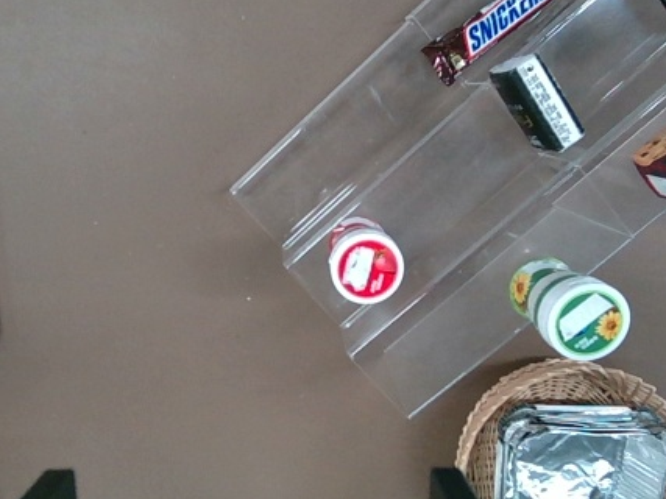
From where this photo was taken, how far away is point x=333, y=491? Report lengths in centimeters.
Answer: 66.9 cm
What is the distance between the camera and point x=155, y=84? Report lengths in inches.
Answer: 22.2 in
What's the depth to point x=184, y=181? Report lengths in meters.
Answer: 0.587 m
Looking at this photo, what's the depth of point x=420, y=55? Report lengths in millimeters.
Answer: 566 mm
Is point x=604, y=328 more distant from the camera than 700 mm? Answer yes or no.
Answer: No
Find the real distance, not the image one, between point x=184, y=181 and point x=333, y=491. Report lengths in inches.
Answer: 14.5 in
